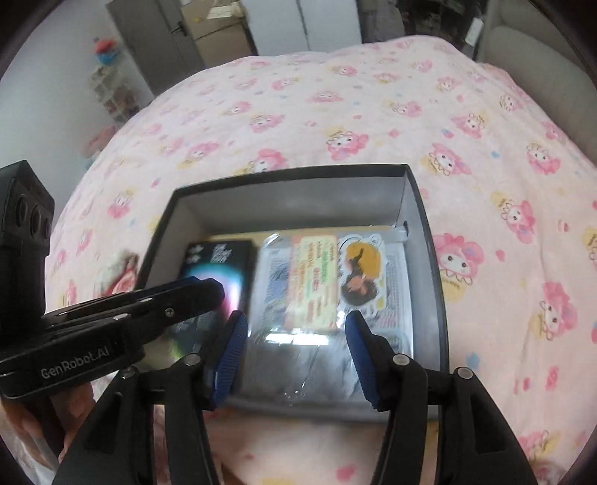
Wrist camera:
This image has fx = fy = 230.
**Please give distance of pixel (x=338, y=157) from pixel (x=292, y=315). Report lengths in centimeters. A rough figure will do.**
28

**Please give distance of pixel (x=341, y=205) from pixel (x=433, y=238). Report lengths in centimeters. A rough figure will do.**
13

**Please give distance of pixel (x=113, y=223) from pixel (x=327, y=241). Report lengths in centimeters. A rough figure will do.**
50

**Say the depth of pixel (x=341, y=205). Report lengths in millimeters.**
279

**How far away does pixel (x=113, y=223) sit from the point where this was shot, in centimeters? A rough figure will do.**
41

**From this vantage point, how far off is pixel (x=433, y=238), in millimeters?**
260

